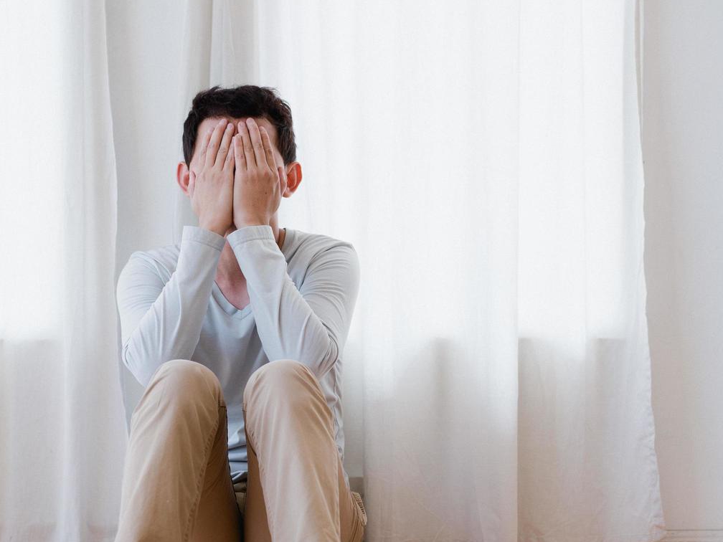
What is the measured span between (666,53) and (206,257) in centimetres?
116

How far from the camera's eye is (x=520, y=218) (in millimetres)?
1953

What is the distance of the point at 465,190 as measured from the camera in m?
1.91

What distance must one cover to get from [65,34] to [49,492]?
3.28 feet

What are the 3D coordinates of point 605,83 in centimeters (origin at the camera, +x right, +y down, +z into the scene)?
(54, -42, 193)

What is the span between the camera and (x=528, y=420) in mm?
1940

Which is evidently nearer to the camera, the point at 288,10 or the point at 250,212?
the point at 250,212

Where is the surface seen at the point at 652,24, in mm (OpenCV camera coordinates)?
(669, -569, 1983)

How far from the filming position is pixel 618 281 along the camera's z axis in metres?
1.92

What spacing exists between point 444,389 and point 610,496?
45cm

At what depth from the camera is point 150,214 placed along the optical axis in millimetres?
2010

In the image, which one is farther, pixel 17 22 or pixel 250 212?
pixel 17 22

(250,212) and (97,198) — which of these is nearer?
(250,212)

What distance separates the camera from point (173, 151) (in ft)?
6.55

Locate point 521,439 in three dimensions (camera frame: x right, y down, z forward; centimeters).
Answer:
(36, 38, 194)

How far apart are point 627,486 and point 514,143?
0.81m

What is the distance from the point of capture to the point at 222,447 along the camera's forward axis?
1.44m

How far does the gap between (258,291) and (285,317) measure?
66 millimetres

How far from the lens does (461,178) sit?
75.3 inches

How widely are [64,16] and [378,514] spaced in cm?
128

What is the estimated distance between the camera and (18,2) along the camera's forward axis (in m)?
1.95
